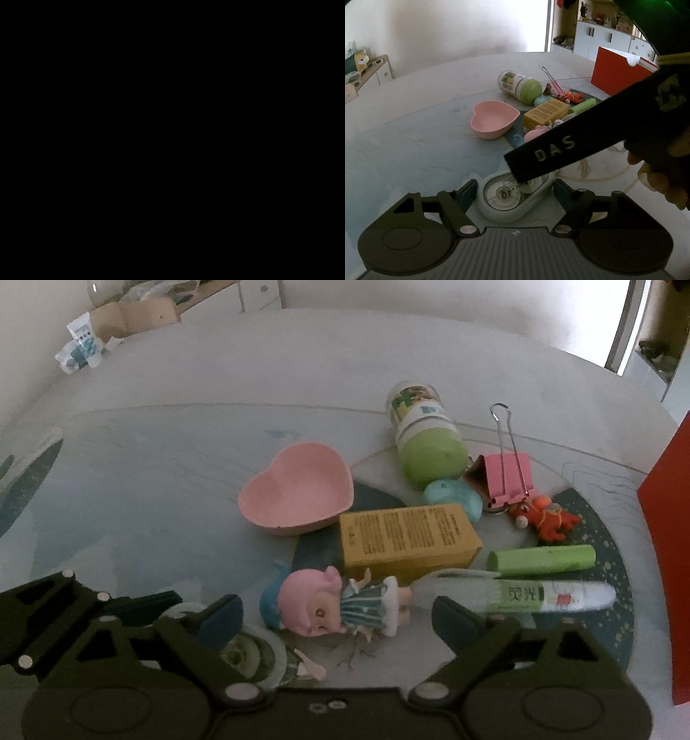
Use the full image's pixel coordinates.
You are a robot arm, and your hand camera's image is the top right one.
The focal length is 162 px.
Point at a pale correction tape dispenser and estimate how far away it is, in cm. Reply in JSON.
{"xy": [508, 204], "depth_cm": 12.7}
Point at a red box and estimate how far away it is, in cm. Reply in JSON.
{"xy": [616, 75], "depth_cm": 28.1}
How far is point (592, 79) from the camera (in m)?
0.351
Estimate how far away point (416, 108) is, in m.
0.277
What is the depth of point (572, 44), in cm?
225.6
